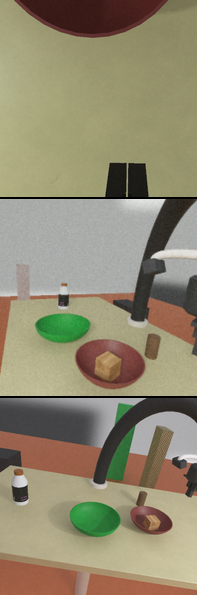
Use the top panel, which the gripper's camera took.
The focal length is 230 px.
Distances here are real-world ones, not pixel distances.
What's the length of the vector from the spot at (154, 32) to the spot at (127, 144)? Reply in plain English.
About 13.1 cm apart.
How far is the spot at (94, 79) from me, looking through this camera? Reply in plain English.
I'd estimate 24.4 cm.
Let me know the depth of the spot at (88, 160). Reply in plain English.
28.1 cm from the camera.
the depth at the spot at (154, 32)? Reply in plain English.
The depth is 21.8 cm.
